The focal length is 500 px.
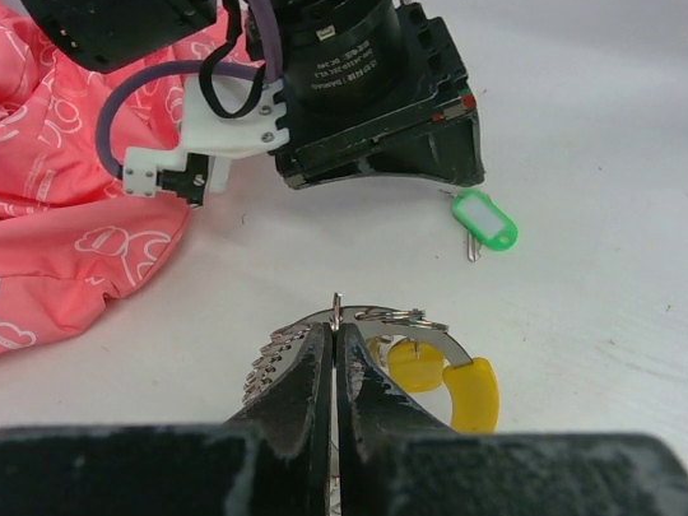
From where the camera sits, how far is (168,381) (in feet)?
0.945

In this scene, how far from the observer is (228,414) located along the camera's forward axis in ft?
0.893

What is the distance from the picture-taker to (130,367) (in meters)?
0.297

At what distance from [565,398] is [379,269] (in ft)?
0.414

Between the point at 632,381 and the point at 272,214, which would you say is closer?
the point at 632,381

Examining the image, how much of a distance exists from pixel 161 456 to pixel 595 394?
266mm

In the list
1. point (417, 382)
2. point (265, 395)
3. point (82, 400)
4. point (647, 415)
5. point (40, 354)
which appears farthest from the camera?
point (40, 354)

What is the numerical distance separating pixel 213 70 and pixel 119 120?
0.131m

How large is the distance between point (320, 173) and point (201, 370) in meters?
0.135

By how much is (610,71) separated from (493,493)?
1.407 ft

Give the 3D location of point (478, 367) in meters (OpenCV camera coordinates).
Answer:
(0.045, 0.036, 0.164)

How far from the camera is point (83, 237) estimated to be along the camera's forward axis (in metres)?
0.302

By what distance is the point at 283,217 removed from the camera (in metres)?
0.345

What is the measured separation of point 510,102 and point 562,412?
0.766 feet

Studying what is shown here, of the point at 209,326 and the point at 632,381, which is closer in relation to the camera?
the point at 632,381

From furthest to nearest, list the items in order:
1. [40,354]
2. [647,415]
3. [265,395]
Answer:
[40,354] > [647,415] > [265,395]

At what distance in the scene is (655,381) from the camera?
0.822 ft

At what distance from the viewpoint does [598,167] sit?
0.331m

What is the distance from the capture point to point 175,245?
0.321m

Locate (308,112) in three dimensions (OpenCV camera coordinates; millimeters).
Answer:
(-16, -67, 233)

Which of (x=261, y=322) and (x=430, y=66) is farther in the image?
(x=261, y=322)

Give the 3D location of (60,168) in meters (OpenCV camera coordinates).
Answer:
(-0.187, -0.059, 0.326)

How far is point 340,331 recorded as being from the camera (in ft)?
0.437
